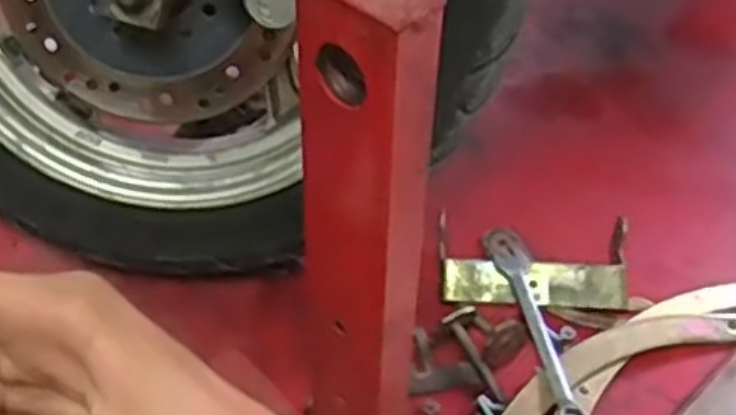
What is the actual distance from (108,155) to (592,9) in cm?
54.1

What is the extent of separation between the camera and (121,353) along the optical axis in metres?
0.221

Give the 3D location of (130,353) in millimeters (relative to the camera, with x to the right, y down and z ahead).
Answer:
(-61, 37, 222)

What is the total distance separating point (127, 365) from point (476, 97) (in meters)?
0.374

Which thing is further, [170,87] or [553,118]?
[553,118]

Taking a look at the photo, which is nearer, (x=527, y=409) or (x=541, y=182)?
(x=527, y=409)

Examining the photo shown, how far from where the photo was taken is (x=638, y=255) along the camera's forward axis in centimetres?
69.2

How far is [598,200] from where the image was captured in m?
0.733

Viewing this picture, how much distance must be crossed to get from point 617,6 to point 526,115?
8.00 inches

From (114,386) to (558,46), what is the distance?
710mm

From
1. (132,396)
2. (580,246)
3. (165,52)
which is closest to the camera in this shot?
(132,396)

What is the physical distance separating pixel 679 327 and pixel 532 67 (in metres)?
0.310

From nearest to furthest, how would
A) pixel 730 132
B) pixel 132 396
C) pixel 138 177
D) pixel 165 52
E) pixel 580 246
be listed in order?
pixel 132 396 < pixel 165 52 < pixel 138 177 < pixel 580 246 < pixel 730 132

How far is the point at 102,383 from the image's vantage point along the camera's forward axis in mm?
219

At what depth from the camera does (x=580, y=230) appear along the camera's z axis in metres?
0.716

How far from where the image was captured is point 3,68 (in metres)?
0.573

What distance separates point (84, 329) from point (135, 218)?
38.7cm

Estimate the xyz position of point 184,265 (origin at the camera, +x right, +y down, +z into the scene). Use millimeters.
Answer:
(-131, 41, 615)

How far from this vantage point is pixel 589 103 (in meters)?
0.807

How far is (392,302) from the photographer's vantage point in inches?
11.90

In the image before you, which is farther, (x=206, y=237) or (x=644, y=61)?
(x=644, y=61)

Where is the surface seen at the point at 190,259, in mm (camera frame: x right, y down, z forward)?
(-126, 37, 611)

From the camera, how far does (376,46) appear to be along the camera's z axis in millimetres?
227
